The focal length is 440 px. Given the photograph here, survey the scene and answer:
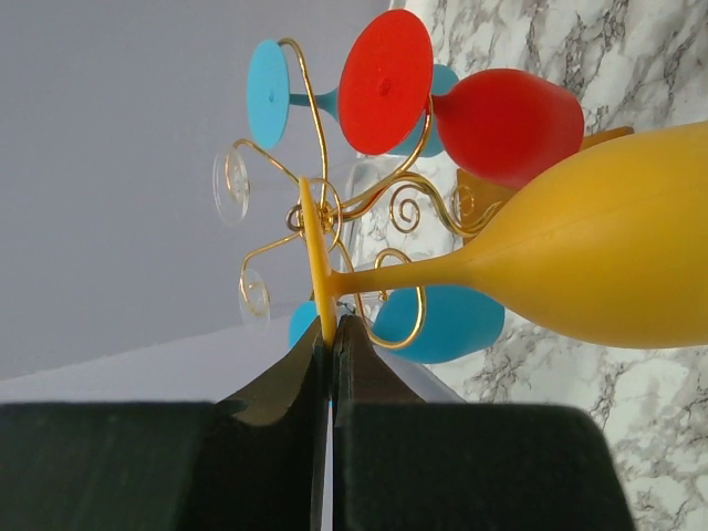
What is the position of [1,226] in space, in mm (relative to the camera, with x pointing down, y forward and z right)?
(-54, 516, -429)

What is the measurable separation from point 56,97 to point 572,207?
0.581 m

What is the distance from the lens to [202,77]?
58.0 centimetres

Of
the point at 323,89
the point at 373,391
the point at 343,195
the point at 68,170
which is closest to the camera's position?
the point at 373,391

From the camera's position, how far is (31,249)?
544mm

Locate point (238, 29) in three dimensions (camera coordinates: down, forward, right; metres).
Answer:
(-0.325, 0.578, -0.161)

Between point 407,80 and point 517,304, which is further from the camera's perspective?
point 407,80

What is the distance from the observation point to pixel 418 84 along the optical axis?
21.4 centimetres

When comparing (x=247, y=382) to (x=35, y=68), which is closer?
(x=35, y=68)

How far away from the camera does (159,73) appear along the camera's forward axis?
0.548 metres

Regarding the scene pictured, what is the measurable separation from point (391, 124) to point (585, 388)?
0.425 m

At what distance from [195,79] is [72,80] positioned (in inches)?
5.60

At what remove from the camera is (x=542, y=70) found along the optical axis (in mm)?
498

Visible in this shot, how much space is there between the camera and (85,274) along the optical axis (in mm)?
597

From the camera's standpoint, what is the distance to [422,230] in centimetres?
67.8

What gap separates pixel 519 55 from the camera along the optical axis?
1.702ft

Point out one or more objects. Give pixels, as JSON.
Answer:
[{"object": "yellow plastic wine glass", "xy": [597, 266]}, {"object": "red glass", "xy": [503, 122]}]

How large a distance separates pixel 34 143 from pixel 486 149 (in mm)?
516
